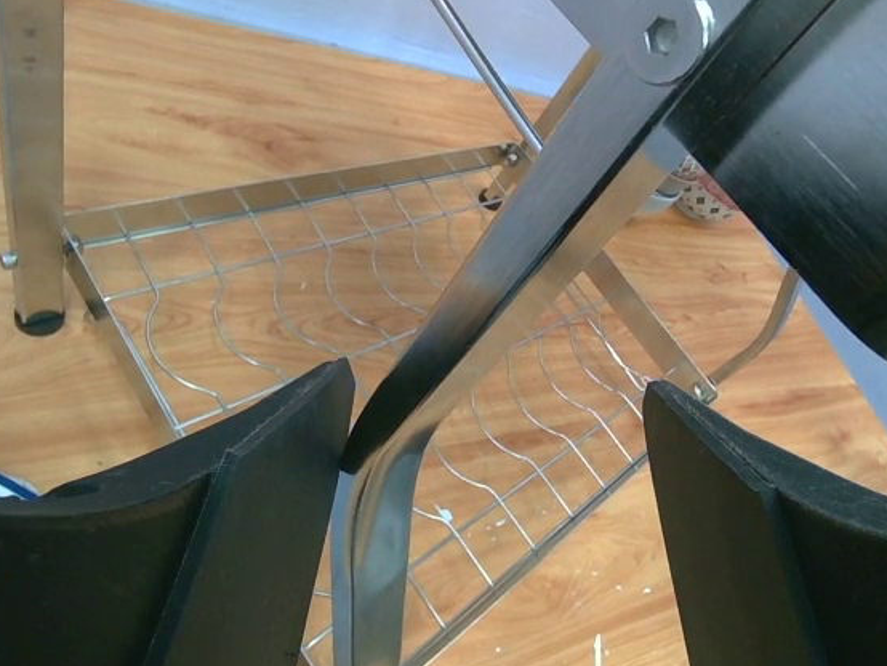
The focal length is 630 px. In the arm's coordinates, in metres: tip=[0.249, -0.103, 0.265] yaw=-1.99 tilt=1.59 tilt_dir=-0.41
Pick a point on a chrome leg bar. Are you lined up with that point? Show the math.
Chrome leg bar: at (588, 221)
Spot straight below the gripper: (264, 628)
Offset right in the picture: about -0.021 m (measured parallel to the ground, though from here the point appears right of the landing spot)
Offset up in the picture: about -0.020 m (measured parallel to the ground, though from here the point appears above the landing spot)
Picture right, in the arm's axes = (cos(yaw), sin(yaw)) = (cos(-1.99), sin(-1.99)) = (-0.407, -0.913)
Picture up, in the arm's axes = (-sin(yaw), cos(yaw)) = (0.913, -0.407)
Move = offset right * picture right + offset up * picture up = -0.021 * (-0.407, -0.913) + (-0.020) * (0.913, -0.407) = (-0.010, 0.027) m
Goal = tip + move = (0.249, -0.103) + (-0.010, 0.027) = (0.239, -0.076) m
Distance to move = sqrt((-0.010)^2 + 0.027^2) = 0.029 m
Lined up (within 0.02 m)? 0.029 >= 0.02, so no
